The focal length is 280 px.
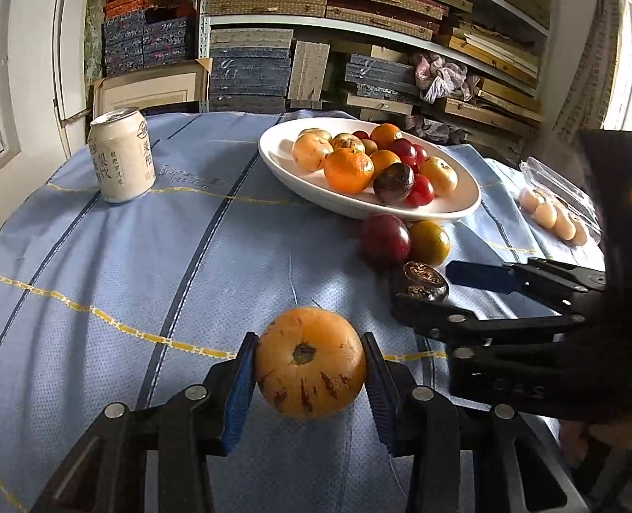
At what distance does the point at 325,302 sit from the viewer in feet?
0.594

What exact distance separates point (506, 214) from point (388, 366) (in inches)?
13.25

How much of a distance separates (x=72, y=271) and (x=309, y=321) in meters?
0.204

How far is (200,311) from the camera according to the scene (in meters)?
0.163

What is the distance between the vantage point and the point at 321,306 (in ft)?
0.586

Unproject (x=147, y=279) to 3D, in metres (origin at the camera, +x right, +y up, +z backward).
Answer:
(-0.118, -0.015, -0.173)

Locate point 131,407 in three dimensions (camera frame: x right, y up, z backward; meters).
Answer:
(-0.094, -0.077, -0.108)

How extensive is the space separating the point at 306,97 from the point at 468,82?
2.845 ft

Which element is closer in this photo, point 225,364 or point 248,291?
point 225,364

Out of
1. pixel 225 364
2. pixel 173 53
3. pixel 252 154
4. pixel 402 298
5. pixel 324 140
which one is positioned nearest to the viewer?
pixel 225 364

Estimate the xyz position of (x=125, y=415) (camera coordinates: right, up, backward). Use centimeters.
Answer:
(-5.4, -4.5, -5.8)

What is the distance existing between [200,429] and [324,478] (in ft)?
0.254

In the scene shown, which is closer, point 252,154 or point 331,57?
point 252,154

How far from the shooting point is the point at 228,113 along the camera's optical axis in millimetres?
493

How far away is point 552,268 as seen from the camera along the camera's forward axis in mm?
140

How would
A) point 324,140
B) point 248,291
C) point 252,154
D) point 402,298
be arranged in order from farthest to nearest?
1. point 252,154
2. point 324,140
3. point 248,291
4. point 402,298

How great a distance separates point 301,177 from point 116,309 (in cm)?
21.3

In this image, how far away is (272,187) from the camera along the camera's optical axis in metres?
0.281

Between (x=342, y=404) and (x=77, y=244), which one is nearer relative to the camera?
(x=342, y=404)

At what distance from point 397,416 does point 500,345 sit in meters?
0.051

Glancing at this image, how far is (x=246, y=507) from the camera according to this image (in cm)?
8.6

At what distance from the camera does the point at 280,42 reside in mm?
1048

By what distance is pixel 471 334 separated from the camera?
0.333 ft
